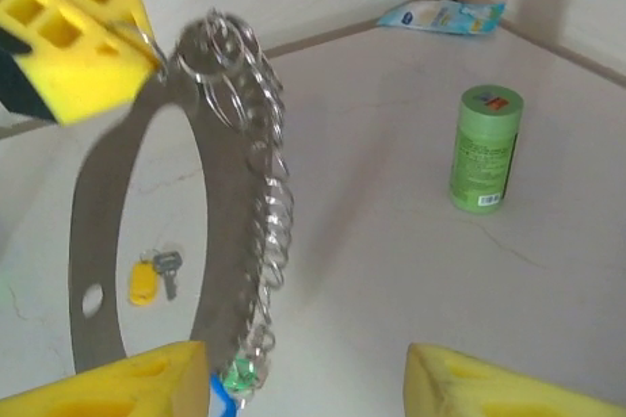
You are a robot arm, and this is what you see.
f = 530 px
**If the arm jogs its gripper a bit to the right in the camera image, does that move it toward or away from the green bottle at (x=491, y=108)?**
toward

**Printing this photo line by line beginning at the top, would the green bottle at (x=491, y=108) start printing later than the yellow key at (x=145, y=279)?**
no

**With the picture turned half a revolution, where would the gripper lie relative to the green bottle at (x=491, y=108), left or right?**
right

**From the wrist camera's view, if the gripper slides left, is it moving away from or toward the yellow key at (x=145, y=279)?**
toward

